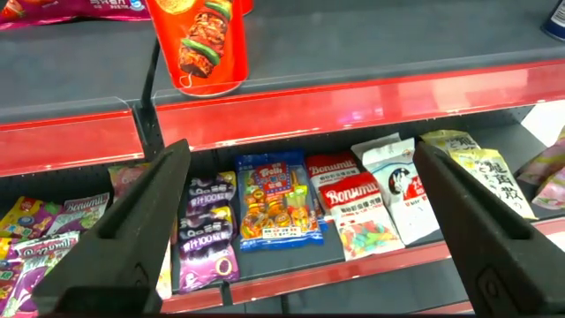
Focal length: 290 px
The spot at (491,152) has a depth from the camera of 71.8 centimetres.
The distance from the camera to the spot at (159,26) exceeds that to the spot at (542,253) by 12.1 centimetres.
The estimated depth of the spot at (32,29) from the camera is 32.6 centimetres.
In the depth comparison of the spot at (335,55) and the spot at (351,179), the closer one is the spot at (335,55).
